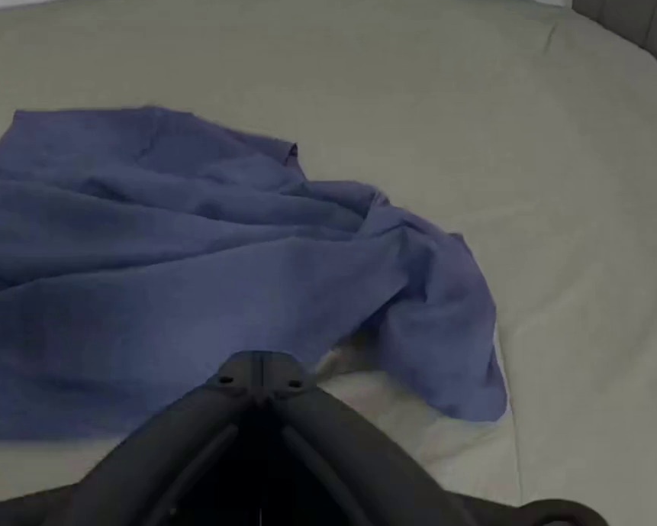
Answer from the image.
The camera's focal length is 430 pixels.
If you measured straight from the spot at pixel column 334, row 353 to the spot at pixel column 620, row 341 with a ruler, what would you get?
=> They're about 22.5 centimetres apart.
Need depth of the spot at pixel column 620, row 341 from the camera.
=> It's about 29.6 centimetres away.
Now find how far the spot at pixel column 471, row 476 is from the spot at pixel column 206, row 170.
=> ~31.0 centimetres
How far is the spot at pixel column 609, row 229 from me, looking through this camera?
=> Its depth is about 36.4 centimetres.
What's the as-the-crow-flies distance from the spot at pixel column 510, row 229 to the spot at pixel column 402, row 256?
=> Close to 14.0 centimetres.
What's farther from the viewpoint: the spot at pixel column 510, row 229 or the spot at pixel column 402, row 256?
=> I'd go with the spot at pixel column 510, row 229.
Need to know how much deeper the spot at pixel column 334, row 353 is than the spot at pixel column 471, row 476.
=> I'd say 4.7 centimetres.
